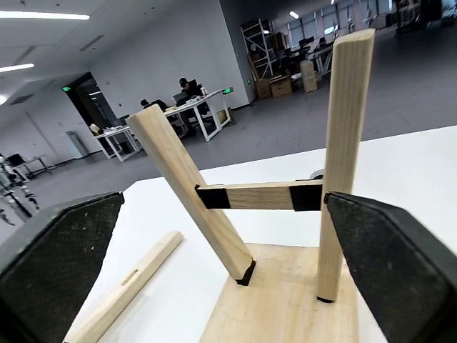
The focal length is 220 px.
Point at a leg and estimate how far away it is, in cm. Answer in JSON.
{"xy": [158, 137], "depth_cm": 21.8}
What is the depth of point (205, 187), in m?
0.230
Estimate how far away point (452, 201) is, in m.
0.269
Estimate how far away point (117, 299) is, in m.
0.310
